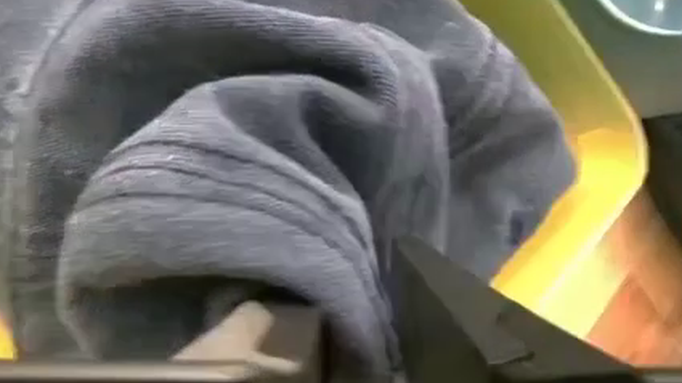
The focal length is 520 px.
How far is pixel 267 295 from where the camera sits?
2.98 inches

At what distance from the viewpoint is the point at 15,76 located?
0.121m

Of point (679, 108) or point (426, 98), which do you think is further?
point (679, 108)

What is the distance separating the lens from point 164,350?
90 millimetres

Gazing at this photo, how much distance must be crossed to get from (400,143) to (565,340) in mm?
47

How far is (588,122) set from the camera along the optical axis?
0.172 metres

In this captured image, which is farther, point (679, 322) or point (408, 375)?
point (679, 322)

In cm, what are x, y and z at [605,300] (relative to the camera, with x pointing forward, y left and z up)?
(23.9, -11.9, -4.9)

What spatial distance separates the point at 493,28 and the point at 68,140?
5.24 inches

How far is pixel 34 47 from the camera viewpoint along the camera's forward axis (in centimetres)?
12.1

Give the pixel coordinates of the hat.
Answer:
[209,85]

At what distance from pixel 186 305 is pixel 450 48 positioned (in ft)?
0.265

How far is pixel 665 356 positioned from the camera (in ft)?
0.814

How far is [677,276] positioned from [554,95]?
150mm

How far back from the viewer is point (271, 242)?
7.9 cm

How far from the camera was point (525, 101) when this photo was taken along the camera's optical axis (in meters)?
0.127

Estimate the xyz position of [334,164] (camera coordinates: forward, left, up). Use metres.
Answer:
(0.096, 0.001, 0.005)

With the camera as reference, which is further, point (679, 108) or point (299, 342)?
point (679, 108)
